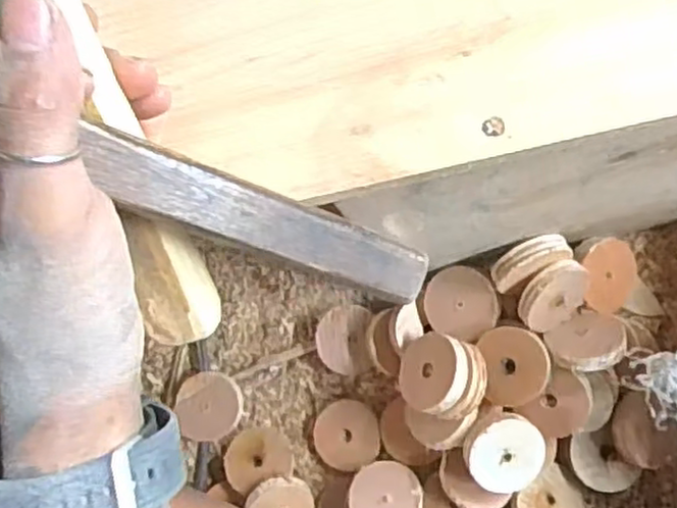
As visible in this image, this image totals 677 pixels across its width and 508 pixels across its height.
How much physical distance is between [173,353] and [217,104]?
14.78 inches

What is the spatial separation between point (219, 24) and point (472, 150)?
0.11 meters

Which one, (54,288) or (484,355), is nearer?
(54,288)

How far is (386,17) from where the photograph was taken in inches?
10.44

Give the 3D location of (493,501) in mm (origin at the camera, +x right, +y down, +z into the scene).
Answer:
(106, 168, 496)

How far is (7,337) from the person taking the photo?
208 millimetres

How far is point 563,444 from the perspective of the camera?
1.654ft

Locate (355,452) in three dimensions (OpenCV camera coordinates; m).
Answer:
(0.013, 0.148, 0.550)

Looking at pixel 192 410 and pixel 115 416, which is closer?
pixel 115 416

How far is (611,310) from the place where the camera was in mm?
506

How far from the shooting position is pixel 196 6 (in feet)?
0.91

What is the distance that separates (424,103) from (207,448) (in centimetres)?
40.6

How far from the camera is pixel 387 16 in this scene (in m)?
0.27

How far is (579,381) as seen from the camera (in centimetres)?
46.4

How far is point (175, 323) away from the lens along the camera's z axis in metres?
0.26

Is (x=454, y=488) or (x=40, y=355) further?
(x=454, y=488)

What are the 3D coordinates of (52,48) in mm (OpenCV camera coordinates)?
(-73, -52, 190)

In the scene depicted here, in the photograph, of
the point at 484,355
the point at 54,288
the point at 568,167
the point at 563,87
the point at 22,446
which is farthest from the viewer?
the point at 484,355

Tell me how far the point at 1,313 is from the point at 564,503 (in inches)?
16.45

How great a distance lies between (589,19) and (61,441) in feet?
0.72

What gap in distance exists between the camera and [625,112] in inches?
9.87

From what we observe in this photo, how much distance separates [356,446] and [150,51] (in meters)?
0.36

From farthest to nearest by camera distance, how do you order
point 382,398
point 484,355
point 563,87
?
point 382,398 → point 484,355 → point 563,87
